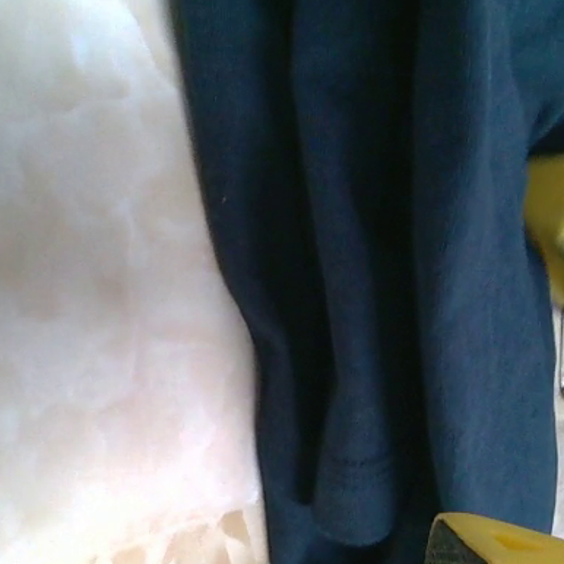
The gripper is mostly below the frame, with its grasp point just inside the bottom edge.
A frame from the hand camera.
Q1. What two moves in the plane normal to the approach direction would put the TCP in line with the navy cloth at column 370, row 111? Report lengths in centimeters.
A1. Right by 3.9 centimetres, up by 5.8 centimetres.

